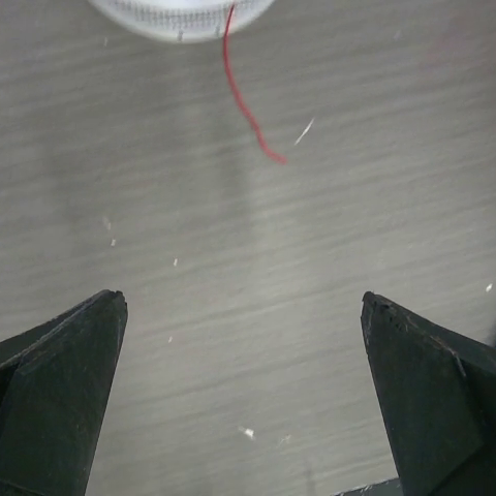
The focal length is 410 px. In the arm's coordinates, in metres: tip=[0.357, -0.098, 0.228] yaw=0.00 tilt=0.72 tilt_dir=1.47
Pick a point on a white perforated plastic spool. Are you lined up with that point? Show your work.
White perforated plastic spool: at (187, 21)
Going straight down, the gripper lands at: (223, 232)
Gap right in the picture ≈ -0.028 m
Gap up in the picture ≈ 0.171 m
Picture right, in the arm's axes = (cos(yaw), sin(yaw)) = (cos(0.00), sin(0.00)) = (1.000, 0.000)
Picture up, in the arm's axes = (-sin(yaw), cos(yaw)) = (0.000, 1.000)
Move = gap right · picture right + gap up · picture up = -0.028 · (1.000, 0.000) + 0.171 · (0.000, 1.000) = (-0.028, 0.171) m
Target = tip + move = (0.357, -0.098) + (-0.028, 0.171) = (0.329, 0.073) m
Length of the move = √((-0.028)² + 0.171²) = 0.173 m
Lined up (within 0.02 m)? 0.173 ≥ 0.02, so no
